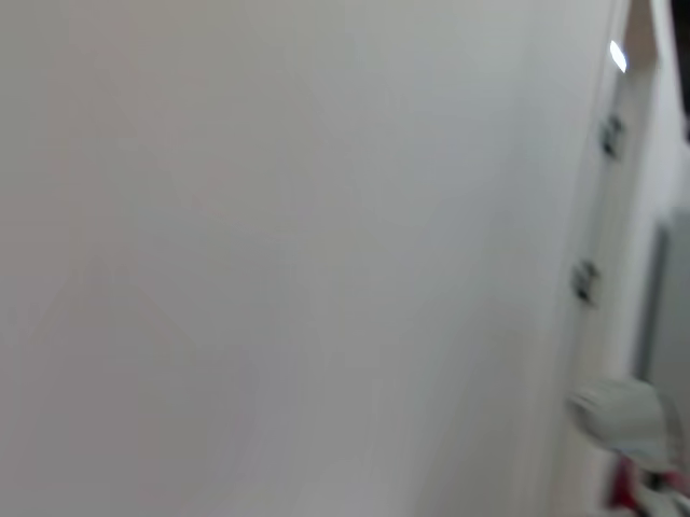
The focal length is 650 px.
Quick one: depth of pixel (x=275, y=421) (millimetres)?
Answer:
about 520mm
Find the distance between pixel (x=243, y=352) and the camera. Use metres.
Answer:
about 0.474m
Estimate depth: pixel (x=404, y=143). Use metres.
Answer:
about 0.610m
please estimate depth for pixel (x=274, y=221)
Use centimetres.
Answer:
about 47.8cm
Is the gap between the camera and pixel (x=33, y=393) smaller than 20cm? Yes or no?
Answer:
no
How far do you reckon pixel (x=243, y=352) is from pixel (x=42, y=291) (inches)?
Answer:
about 6.6in
